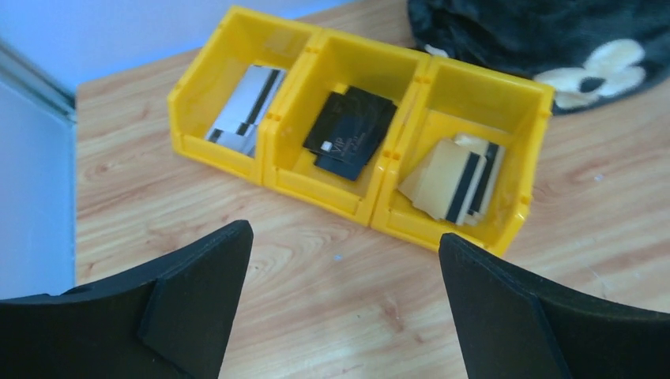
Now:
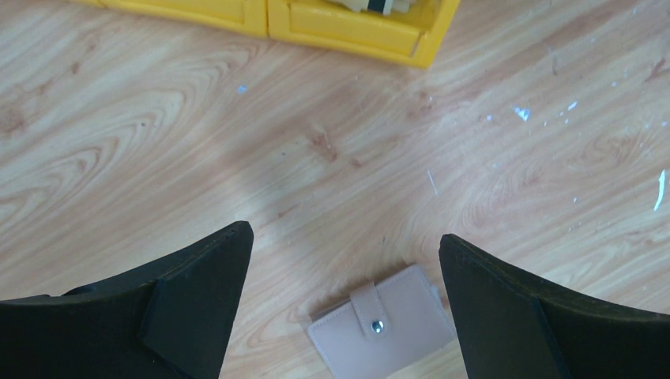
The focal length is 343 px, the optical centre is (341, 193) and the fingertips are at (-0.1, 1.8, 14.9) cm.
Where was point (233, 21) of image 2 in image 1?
[347, 212]
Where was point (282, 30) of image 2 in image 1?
[380, 224]
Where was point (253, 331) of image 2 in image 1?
out of view
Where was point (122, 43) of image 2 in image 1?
[262, 208]
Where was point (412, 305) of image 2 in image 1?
out of view
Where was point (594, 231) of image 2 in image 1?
out of view
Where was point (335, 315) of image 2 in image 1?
out of view
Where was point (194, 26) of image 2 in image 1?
[314, 207]
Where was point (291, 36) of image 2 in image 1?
[385, 229]
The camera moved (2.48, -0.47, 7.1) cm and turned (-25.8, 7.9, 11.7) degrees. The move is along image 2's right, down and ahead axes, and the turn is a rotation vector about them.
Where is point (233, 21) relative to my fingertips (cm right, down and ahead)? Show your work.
Same point in image 1: (347, 212)
Lens distortion: small
With the camera's turn undone = (347, 212) rotated by (25.8, -7.9, -11.7) degrees = (285, 54)
Shift in x = 285 - 233 = 52 px
Pixels from centre = 285 - 341 = -56 px
Depth = (focal length * move right - pixels from centre * move ahead) / shift = (343 * 2.48 - (-56) * 7.1) / 52 = (850.64 - (-397.6)) / 52 = 1248.24 / 52 = 24.0 cm
Right of the camera = (x - centre x) * depth / focal length = (233 - 341) * 24.0 / 343 = -7.6 cm
Down from the camera = (y - centre y) * depth / focal length = (21 - 193) * 24.0 / 343 = -12.0 cm
Offset = (right, down, depth) - fingertips = (-7.6, -12.0, 24.0) - (-0.1, 1.8, 14.9) = (-7.5, -13.8, 9.1) cm
Between the fingers? no
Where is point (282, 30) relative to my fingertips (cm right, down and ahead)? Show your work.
Same point in image 1: (380, 224)
Lens distortion: small
With the camera's turn undone = (380, 224) rotated by (25.8, -7.9, -11.7) degrees = (322, 61)
Shift in x = 322 - 282 = 40 px
Pixels from centre = 322 - 341 = -19 px
Depth = (focal length * move right - pixels from centre * move ahead) / shift = (343 * 2.48 - (-19) * 7.1) / 40 = (850.64 - (-134.9)) / 40 = 985.54 / 40 = 24.6 cm
Right of the camera = (x - centre x) * depth / focal length = (282 - 341) * 24.6 / 343 = -4.2 cm
Down from the camera = (y - centre y) * depth / focal length = (30 - 193) * 24.6 / 343 = -11.7 cm
Offset = (right, down, depth) - fingertips = (-4.2, -11.7, 24.6) - (-0.1, 1.8, 14.9) = (-4.1, -13.5, 9.7) cm
Between the fingers? no
